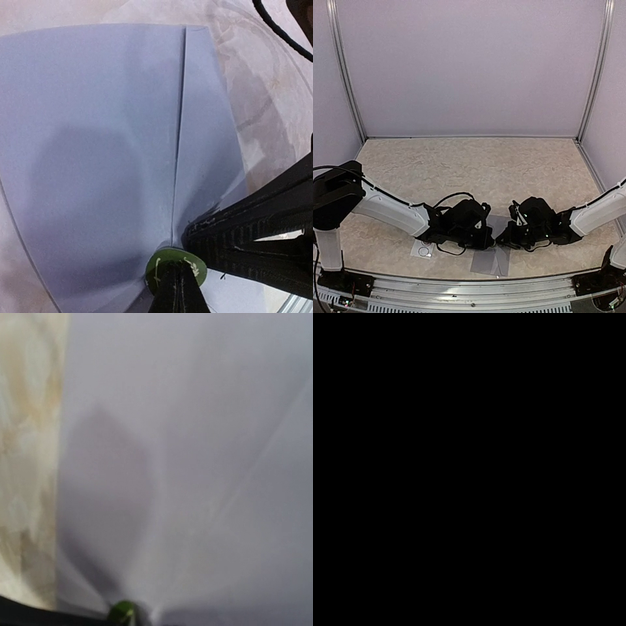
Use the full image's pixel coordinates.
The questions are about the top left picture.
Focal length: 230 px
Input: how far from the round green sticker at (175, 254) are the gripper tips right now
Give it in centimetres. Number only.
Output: 1.0
